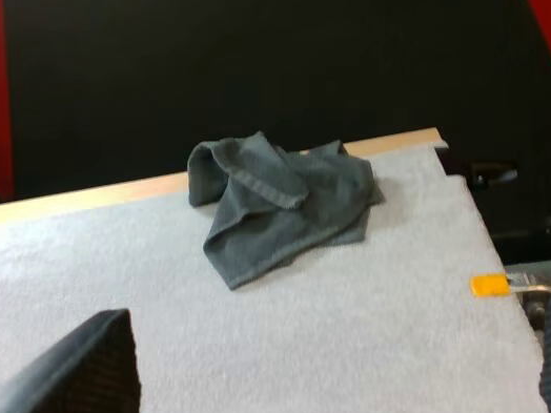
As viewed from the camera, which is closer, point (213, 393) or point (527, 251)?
point (213, 393)

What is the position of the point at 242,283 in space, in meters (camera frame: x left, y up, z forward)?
(0.037, -0.086, 0.717)

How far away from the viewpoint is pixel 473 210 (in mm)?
740

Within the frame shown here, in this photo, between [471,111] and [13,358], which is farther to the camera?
[471,111]

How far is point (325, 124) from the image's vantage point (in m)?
1.442

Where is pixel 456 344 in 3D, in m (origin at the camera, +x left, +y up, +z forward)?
(-0.165, -0.126, 0.582)

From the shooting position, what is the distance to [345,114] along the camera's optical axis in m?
1.428

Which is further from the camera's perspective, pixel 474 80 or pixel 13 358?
pixel 474 80

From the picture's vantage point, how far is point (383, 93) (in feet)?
4.616

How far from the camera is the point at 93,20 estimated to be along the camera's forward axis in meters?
1.315

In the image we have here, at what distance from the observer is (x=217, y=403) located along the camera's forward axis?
583 mm

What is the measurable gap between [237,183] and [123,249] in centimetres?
16.9

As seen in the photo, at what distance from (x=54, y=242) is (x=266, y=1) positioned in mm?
691

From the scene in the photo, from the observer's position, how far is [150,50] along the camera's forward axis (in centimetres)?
135.0

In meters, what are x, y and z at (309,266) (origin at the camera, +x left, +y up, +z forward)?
(-0.038, -0.067, 0.718)

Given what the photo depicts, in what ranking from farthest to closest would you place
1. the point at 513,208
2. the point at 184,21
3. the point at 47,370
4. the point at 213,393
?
the point at 513,208 → the point at 184,21 → the point at 213,393 → the point at 47,370

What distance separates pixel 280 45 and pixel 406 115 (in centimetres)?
32.6

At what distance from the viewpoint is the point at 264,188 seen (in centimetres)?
78.0

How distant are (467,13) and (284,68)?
1.320 feet

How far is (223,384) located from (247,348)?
46mm

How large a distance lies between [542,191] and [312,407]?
3.985ft

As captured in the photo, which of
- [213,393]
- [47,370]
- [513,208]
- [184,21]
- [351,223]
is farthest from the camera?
[513,208]

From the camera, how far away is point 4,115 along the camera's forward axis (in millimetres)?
1430
